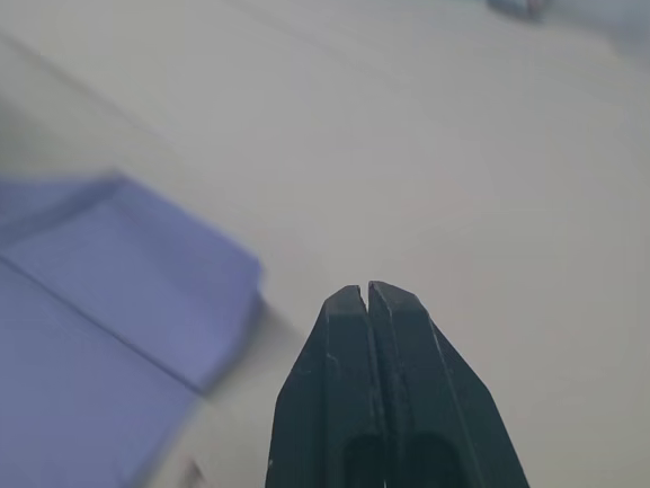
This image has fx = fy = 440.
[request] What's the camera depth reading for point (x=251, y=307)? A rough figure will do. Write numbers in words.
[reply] one hundred twenty-six millimetres
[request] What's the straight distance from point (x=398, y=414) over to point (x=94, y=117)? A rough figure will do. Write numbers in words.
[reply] one hundred eighty millimetres
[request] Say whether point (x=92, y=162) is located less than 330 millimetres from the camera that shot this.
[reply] yes
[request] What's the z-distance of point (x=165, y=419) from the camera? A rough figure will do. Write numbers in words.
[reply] one hundred millimetres
